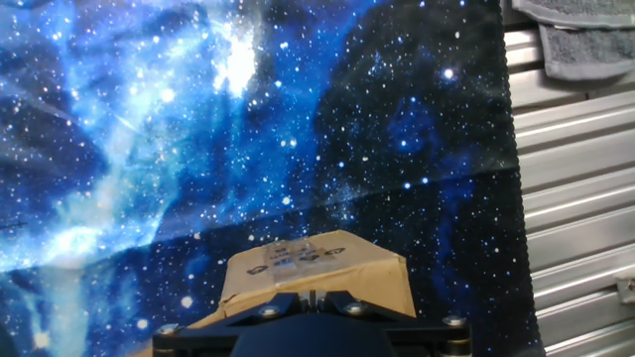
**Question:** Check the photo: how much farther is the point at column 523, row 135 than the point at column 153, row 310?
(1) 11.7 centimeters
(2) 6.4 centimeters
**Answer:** 2

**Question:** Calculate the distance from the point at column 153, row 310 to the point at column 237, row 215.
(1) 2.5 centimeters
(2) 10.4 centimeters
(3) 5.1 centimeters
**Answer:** 2

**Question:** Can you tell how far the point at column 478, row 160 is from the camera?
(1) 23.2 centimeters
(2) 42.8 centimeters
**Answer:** 2

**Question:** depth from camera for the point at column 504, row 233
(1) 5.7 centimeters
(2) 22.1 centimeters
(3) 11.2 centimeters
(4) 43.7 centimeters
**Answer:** 4

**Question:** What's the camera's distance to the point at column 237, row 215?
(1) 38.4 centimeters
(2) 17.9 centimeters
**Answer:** 1

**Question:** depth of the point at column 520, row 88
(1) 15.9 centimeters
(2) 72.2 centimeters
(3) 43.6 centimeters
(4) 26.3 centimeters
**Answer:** 3

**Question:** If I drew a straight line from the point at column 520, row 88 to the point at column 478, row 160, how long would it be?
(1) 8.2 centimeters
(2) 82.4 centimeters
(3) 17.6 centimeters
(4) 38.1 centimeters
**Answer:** 1

